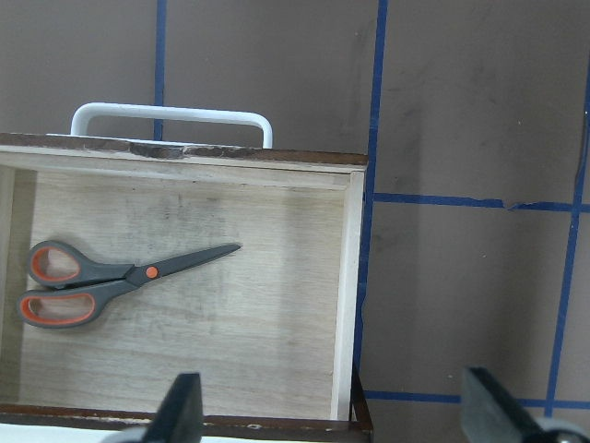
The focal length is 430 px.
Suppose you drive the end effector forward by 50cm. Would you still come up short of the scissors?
no
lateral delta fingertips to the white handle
left by 18.3cm
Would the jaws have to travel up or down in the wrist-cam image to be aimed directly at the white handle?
up
